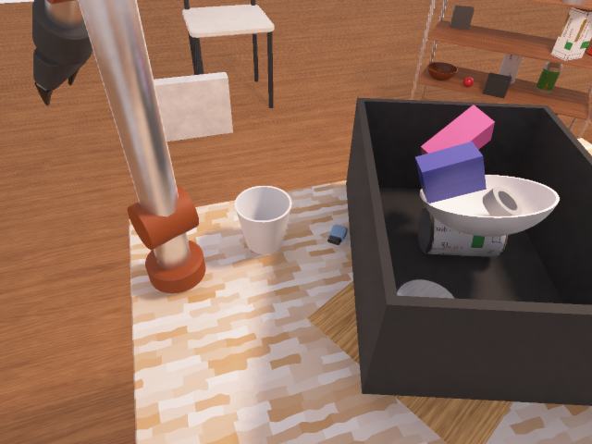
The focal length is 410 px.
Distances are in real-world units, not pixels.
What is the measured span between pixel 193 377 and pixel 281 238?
0.763 feet

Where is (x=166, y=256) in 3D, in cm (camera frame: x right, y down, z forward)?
(-17.1, 4.6, 54.5)

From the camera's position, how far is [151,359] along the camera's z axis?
1.647 feet

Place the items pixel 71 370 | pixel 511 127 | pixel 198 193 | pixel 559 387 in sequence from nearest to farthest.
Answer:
pixel 559 387
pixel 511 127
pixel 71 370
pixel 198 193

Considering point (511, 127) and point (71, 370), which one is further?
point (71, 370)

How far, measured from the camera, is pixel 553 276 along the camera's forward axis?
0.599m

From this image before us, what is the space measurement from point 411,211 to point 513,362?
337 millimetres

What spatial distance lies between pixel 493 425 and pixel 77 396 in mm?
1127

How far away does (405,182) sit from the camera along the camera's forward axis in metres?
0.751

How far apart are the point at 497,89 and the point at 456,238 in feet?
4.686

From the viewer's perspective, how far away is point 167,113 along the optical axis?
205.0cm

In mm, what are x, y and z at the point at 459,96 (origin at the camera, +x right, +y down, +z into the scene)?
(1034, -794, 2621)

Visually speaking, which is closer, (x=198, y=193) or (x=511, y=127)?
(x=511, y=127)

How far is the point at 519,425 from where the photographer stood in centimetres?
45.4

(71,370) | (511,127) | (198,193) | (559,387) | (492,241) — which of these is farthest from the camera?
(198,193)

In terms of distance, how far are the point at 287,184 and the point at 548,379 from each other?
60.67 inches

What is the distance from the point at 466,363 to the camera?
16.61 inches

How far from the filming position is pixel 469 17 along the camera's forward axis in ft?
5.861

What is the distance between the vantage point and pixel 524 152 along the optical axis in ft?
2.275

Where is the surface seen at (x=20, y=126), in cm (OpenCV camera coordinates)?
(-148.9, -51.8, 223.9)

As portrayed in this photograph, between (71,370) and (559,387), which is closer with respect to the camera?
(559,387)

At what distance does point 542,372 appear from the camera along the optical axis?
1.399 ft

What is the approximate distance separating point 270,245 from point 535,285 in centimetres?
38.8
